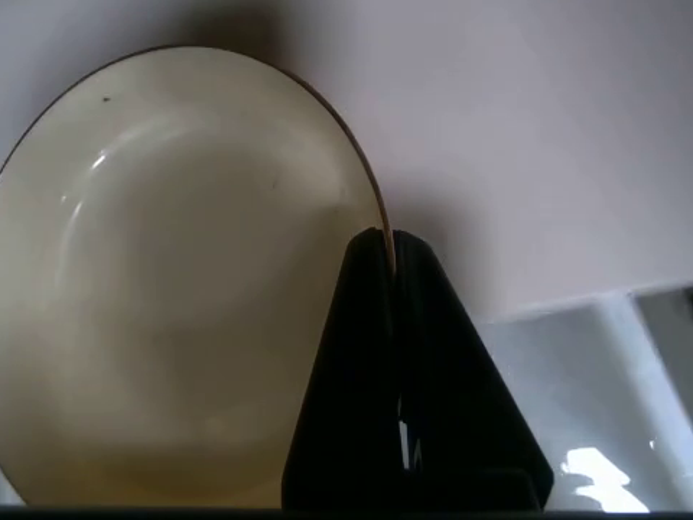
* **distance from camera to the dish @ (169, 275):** 17.4 cm
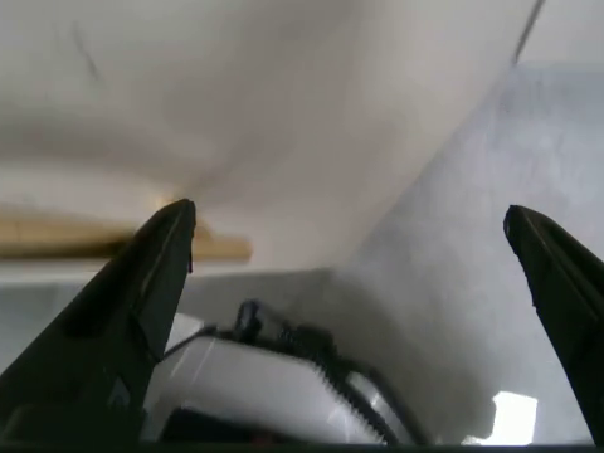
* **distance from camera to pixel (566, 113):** 65.9 cm
